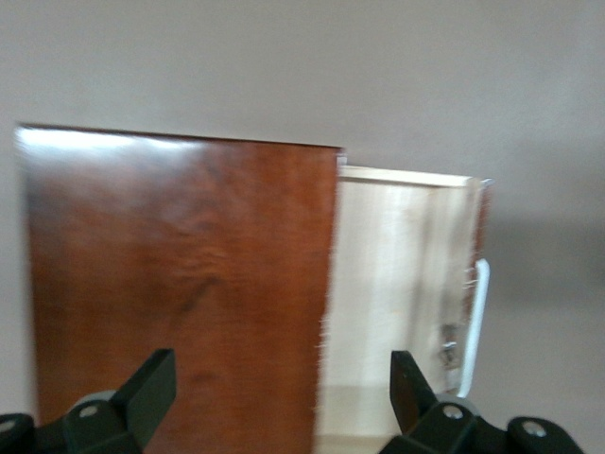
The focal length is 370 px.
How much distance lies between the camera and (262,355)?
320mm

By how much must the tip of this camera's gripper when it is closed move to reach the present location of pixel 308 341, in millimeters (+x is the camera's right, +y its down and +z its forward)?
(13, 34, 154)

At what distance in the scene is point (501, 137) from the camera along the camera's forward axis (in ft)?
1.653

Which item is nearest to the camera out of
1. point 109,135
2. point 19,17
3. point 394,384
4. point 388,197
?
point 394,384

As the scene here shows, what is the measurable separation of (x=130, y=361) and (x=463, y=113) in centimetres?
49.4

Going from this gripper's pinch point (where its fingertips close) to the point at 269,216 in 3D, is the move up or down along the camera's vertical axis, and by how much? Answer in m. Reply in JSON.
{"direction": "up", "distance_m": 0.075}

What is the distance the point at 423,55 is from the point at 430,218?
24.1 centimetres

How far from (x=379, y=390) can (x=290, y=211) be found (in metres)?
0.261

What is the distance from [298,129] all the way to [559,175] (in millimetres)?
373

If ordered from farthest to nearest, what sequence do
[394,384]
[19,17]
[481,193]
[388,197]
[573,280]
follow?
[573,280]
[19,17]
[388,197]
[481,193]
[394,384]

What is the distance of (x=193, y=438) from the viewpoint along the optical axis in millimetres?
332

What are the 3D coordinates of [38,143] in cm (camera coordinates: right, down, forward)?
(-21.4, -7.0, 29.0)

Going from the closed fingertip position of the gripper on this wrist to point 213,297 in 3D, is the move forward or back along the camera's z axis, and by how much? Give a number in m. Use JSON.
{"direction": "forward", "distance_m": 0.147}

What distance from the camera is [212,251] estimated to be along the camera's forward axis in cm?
30.5

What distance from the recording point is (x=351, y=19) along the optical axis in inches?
18.75

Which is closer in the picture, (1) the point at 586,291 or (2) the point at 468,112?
(2) the point at 468,112

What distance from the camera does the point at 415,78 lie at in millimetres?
489

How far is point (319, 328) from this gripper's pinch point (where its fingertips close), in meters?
0.155

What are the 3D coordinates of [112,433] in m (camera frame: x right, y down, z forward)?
(-0.048, 0.051, 0.091)

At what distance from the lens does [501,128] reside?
1.646 ft

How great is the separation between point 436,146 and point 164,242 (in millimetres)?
380

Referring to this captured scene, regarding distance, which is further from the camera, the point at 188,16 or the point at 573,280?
the point at 573,280

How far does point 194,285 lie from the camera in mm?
309

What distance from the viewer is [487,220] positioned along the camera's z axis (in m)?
0.520

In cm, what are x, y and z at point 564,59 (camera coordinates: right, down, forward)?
(35.0, -23.2, 49.0)

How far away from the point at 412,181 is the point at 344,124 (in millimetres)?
169

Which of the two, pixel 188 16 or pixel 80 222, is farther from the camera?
pixel 188 16
